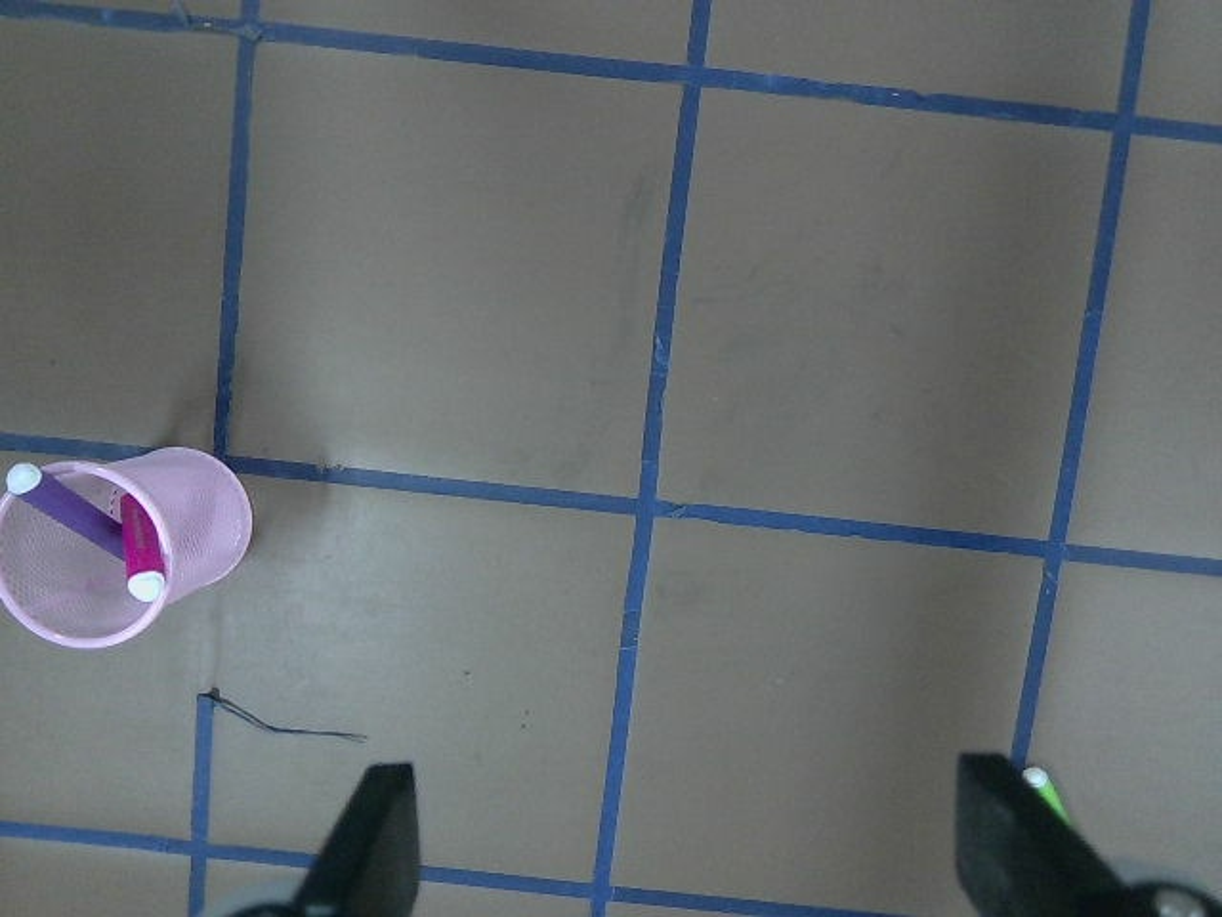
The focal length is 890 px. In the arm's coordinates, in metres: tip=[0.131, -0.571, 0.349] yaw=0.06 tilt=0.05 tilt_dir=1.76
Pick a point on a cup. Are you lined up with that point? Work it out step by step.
Cup: at (207, 516)
Spot straight below the gripper: (642, 522)
Error right in the image ≈ -0.227 m
Error up in the image ≈ 0.014 m
Image right, in the arm's axes = (cos(yaw), sin(yaw)) = (cos(0.06), sin(0.06)) = (0.998, 0.060)
Image up, in the arm's axes = (-sin(yaw), cos(yaw)) = (-0.060, 0.998)
Move = error right × image right + error up × image up = -0.227 × (0.998, 0.060) + 0.014 × (-0.060, 0.998) = (-0.227, 0.000) m
Goal = tip + move = (0.131, -0.571) + (-0.227, 0.000) = (-0.096, -0.571) m
Length of the move = √((-0.227)² + 0.000²) = 0.227 m
Lined up (within 0.02 m)? 0.227 ≥ 0.02, so no
